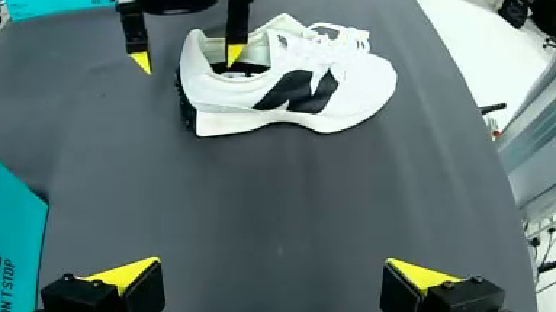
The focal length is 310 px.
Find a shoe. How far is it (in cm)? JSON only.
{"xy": [304, 76], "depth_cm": 32.9}
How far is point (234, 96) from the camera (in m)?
0.320
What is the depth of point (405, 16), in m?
0.592
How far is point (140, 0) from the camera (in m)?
0.179
